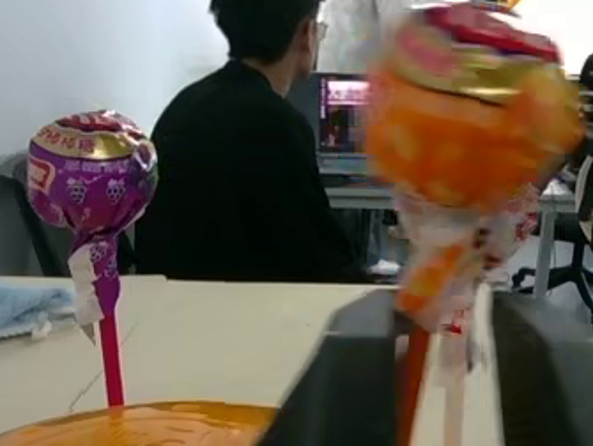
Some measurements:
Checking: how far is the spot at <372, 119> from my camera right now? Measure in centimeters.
10.2 centimeters
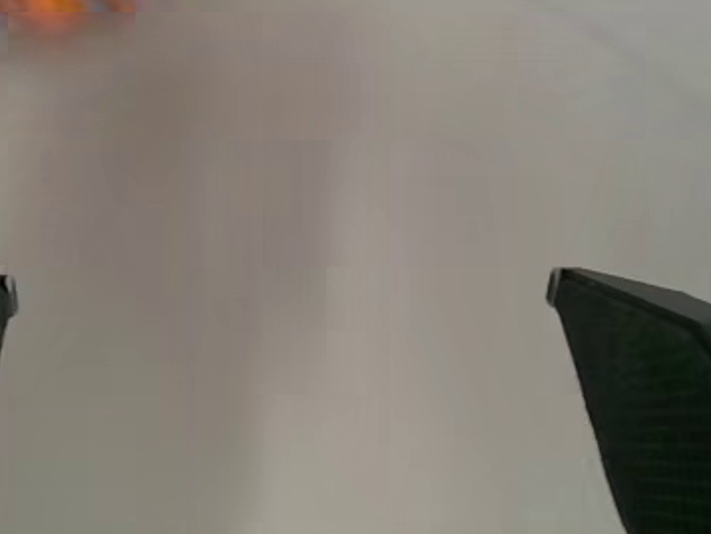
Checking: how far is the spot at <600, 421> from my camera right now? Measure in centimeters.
9.7 centimeters
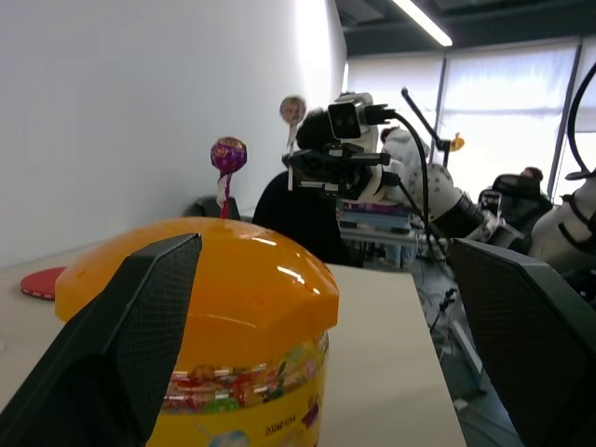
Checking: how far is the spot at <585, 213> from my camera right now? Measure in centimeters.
36.1 centimeters
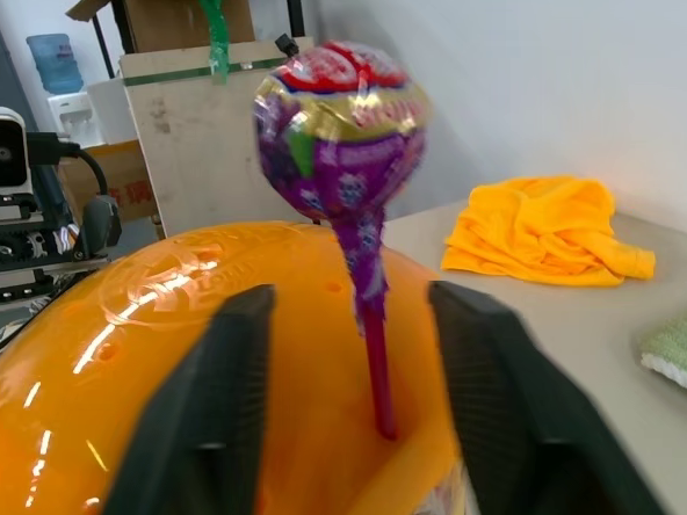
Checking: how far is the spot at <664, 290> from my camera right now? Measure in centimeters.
47.1 centimeters
